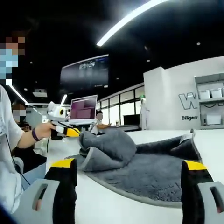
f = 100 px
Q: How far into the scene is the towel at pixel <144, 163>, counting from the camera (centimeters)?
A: about 22.4 cm
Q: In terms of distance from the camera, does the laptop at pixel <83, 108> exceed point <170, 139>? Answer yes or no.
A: yes
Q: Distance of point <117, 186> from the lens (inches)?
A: about 5.5 in
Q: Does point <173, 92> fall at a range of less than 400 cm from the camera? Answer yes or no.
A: yes
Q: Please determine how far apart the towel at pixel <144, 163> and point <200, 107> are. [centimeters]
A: about 267.5 cm
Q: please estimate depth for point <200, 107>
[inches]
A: about 69.6 in
